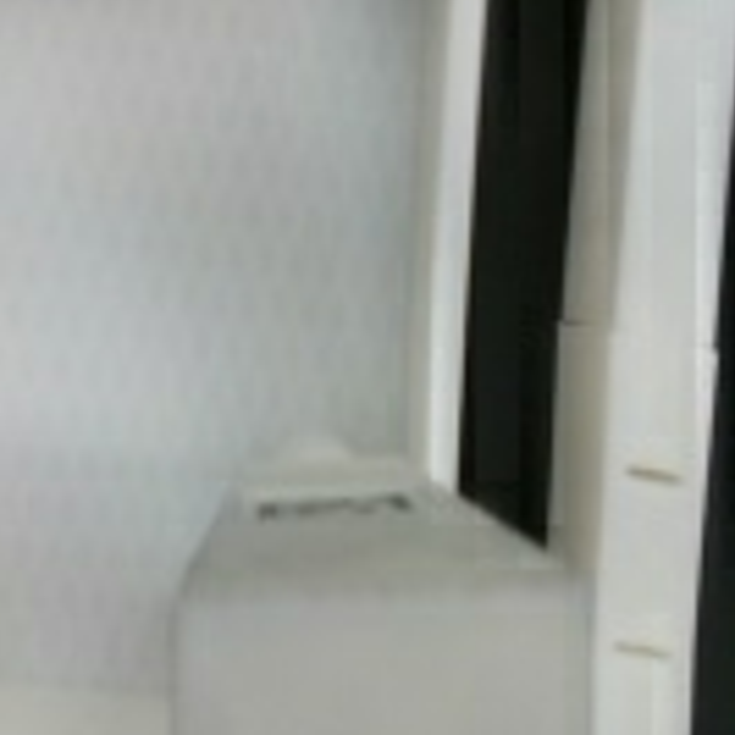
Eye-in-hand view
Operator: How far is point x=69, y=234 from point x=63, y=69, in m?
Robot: 0.020 metres
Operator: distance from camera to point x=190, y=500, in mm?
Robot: 194 millimetres
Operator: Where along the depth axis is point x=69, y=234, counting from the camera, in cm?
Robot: 18.8 centimetres
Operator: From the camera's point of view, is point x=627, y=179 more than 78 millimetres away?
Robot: Yep
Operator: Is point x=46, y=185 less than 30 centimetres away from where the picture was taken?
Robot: Yep
